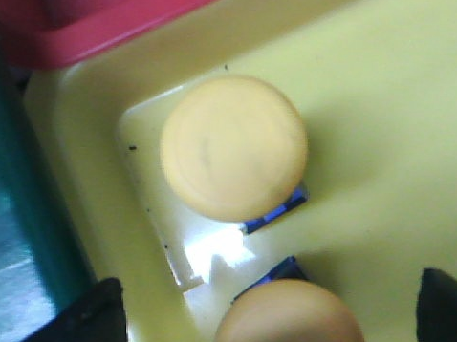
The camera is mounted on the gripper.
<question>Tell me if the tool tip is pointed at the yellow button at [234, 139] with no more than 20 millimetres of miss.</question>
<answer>No.</answer>
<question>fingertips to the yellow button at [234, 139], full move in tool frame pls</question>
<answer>Left: 10 millimetres, up: 40 millimetres and forward: 15 millimetres.</answer>
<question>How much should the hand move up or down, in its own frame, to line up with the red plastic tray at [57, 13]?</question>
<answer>Up: 68 millimetres.</answer>
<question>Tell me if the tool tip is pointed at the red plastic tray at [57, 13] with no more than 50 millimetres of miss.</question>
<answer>No.</answer>
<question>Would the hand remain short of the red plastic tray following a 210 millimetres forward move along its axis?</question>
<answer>No.</answer>
